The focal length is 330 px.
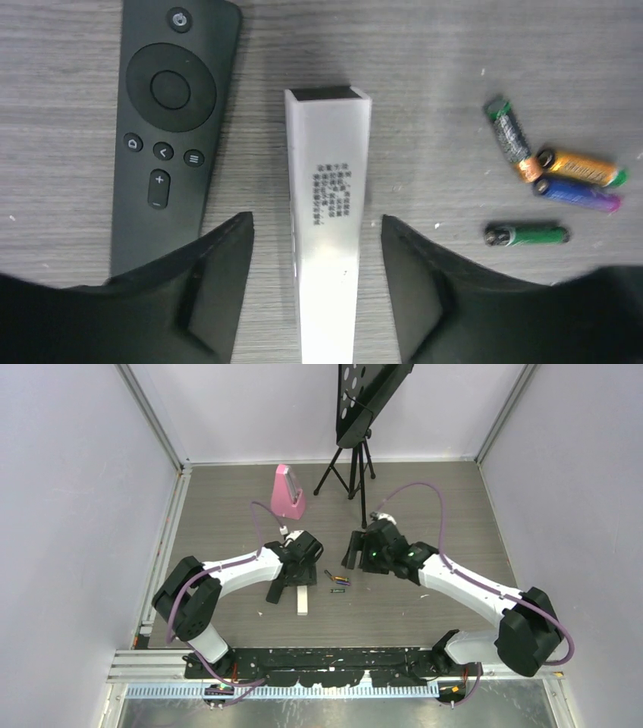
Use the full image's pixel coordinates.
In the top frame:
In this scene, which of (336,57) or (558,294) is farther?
(336,57)

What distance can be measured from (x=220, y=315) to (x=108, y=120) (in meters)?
0.096

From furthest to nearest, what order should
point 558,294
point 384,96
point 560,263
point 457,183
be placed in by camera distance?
point 560,263
point 457,183
point 384,96
point 558,294

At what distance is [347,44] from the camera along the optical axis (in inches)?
5.09

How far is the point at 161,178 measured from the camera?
136mm

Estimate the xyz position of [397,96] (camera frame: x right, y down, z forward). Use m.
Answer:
(0.032, -0.037, 0.140)

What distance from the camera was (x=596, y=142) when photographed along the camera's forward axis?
0.156 meters

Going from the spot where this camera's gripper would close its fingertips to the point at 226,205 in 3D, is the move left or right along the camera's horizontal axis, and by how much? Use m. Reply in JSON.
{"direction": "left", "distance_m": 0.043}

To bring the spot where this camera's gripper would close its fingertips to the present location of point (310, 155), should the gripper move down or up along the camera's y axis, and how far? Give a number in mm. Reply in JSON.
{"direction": "up", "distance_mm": 28}

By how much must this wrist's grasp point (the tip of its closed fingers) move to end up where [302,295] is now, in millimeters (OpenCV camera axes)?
(-6, 35, 5)

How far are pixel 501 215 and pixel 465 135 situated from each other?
53 millimetres

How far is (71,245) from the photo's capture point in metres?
0.165

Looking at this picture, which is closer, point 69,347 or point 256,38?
point 69,347

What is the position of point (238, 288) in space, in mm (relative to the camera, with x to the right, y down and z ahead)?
(-32, 40, 125)

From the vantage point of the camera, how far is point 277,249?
174 mm

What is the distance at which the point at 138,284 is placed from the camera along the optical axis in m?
0.070

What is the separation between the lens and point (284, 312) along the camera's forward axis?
0.644 feet

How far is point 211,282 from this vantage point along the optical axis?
0.096 m

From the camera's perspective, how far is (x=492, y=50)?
0.439 feet

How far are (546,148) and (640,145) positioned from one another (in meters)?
0.048

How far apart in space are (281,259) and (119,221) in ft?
0.262

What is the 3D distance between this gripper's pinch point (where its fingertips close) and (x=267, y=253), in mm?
41

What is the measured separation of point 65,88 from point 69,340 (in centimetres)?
12.2

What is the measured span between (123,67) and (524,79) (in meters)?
0.161

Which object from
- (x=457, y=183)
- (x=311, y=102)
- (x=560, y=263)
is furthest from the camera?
(x=560, y=263)

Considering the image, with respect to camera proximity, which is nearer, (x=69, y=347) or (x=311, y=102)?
(x=69, y=347)

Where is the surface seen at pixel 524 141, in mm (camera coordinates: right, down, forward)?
(92, -19, 147)
